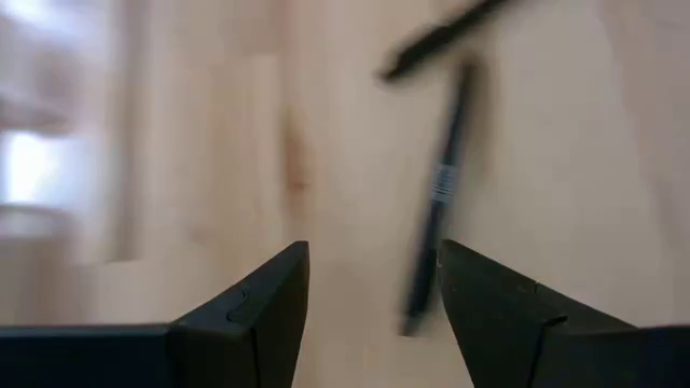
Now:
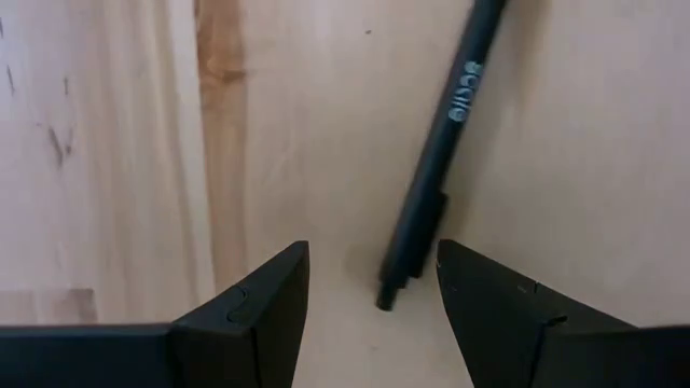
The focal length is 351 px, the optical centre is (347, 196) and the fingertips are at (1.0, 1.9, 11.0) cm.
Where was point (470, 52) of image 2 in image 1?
[442, 158]
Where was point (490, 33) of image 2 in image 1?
[451, 141]
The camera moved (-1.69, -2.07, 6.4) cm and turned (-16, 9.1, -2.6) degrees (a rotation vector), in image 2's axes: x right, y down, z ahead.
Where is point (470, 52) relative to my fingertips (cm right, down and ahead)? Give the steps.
Same point in image 1: (442, 158)
Lens distortion: small
Without the rotation = (442, 158) rotated by (16, -9.1, 2.6) degrees = (392, 59)
Disparity in x = 392 - 470 = -78 px
Pixels from centre = 392 - 347 = 45 px
Depth = (focal length · move right - pixels from centre · move ahead) / disparity = (351 · (-1.69) - 45 · 6.4) / (-78) = (-593.19 - 288) / (-78) = -881.19 / (-78) = 11.3 cm
Right of the camera = (x - centre x) · depth / focal length = (470 - 347) · 11.3 / 351 = 4.0 cm
Down from the camera = (y - centre y) · depth / focal length = (52 - 196) · 11.3 / 351 = -4.6 cm
Offset = (right, down, depth) - fingertips = (4.0, -4.6, 11.3) - (1.0, 1.9, 11.0) = (3.0, -6.5, 0.3) cm
Would the fingertips close on that exact spot? no
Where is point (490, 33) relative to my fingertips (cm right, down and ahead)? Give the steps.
Same point in image 1: (451, 141)
Lens distortion: small
Without the rotation = (451, 141) rotated by (16, -9.1, 2.6) degrees = (403, 41)
Disparity in x = 403 - 490 = -87 px
Pixels from centre = 403 - 347 = 56 px
Depth = (focal length · move right - pixels from centre · move ahead) / disparity = (351 · (-1.69) - 56 · 6.4) / (-87) = (-593.19 - 358.4) / (-87) = -951.59 / (-87) = 10.9 cm
Right of the camera = (x - centre x) · depth / focal length = (490 - 347) · 10.9 / 351 = 4.4 cm
Down from the camera = (y - centre y) · depth / focal length = (33 - 196) · 10.9 / 351 = -5.1 cm
Offset = (right, down, depth) - fingertips = (4.4, -5.1, 10.9) - (1.0, 1.9, 11.0) = (3.4, -7.0, -0.1) cm
Would the fingertips close on that exact spot? no
